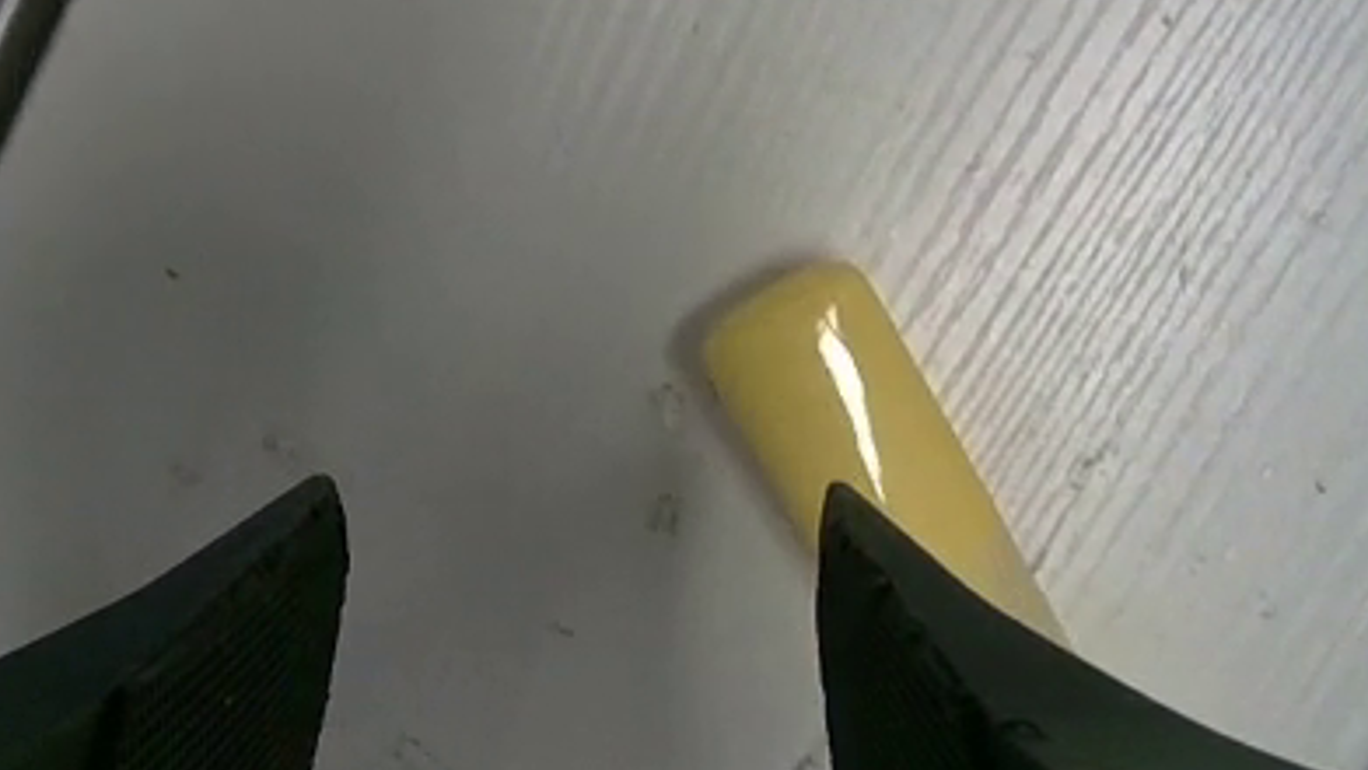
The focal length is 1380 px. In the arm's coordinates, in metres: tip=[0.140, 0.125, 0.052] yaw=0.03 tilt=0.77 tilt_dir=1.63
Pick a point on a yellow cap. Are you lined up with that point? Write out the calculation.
Yellow cap: pixel (827, 400)
Going straight down, the gripper lands at: (597, 442)
Error right in the image ≈ 0.030 m
Error up in the image ≈ 0.008 m
Image right, in the arm's axes = (cos(yaw), sin(yaw)) = (cos(0.03), sin(0.03)) = (1.000, 0.030)
Image up, in the arm's axes = (-sin(yaw), cos(yaw)) = (-0.030, 1.000)
Move = error right × image right + error up × image up = 0.030 × (1.000, 0.030) + 0.008 × (-0.030, 1.000) = (0.030, 0.009) m
New position = tip + move = (0.140, 0.125) + (0.030, 0.009) = (0.170, 0.134) m
Distance to move = √(0.030² + 0.009²) = 0.031 m
Lined up (within 0.02 m)? 0.031 ≥ 0.02, so no
